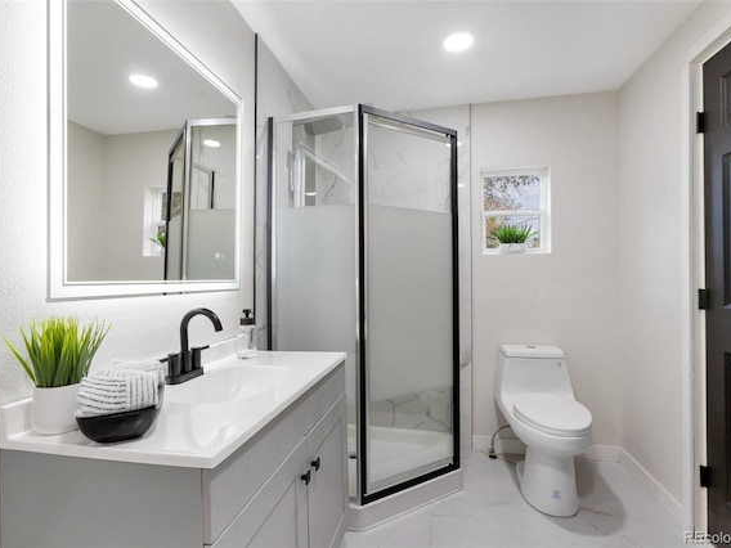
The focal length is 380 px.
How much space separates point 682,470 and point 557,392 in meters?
0.65

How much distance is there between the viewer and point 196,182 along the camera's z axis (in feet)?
4.83

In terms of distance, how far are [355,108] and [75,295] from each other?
1.44m

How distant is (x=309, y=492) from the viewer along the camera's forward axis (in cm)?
121

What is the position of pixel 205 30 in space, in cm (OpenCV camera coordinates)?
(-65, -99, 151)

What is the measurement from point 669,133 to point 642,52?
52 centimetres

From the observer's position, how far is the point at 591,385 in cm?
256

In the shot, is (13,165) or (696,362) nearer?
(13,165)

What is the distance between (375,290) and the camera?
1933 mm

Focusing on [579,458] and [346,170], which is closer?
[346,170]

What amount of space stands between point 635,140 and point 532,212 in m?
0.70

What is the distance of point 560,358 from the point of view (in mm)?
2417

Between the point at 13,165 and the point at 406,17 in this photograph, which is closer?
the point at 13,165

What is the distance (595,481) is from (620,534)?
49cm

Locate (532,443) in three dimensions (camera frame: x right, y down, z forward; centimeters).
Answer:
(86, 87, 198)

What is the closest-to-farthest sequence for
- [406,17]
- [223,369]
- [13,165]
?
[13,165]
[223,369]
[406,17]

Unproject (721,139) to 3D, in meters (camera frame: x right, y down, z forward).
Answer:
(1.52, -0.58, 1.66)

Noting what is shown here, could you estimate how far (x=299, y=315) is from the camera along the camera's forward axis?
1969mm

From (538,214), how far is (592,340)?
93cm

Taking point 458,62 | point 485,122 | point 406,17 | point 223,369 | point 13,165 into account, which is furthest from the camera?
point 485,122

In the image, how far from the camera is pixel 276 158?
79.8 inches

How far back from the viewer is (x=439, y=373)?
2197 mm

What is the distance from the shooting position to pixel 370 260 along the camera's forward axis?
1911 millimetres
